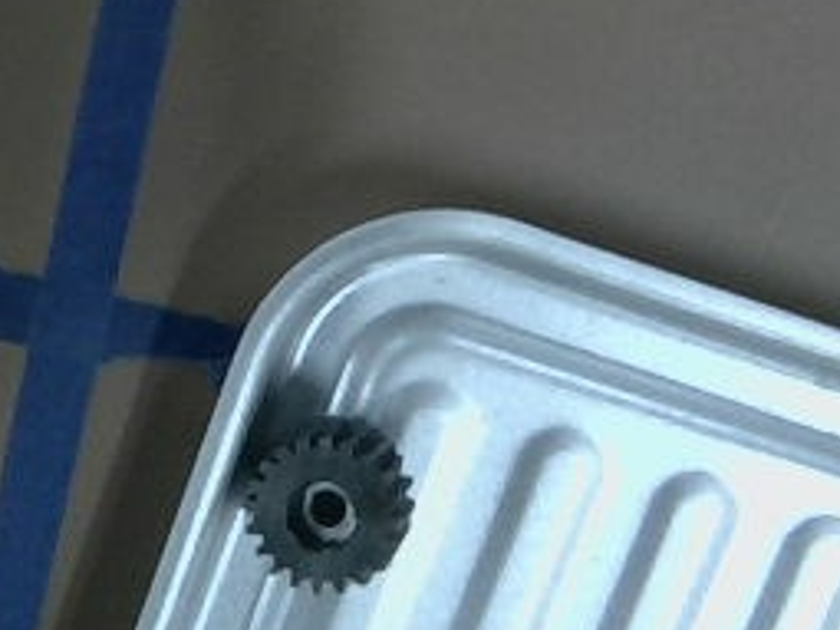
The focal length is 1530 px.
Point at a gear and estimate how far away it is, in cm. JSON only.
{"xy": [331, 506], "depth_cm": 20.7}
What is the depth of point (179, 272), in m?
0.211
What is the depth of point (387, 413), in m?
0.213
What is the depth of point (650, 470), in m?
0.215
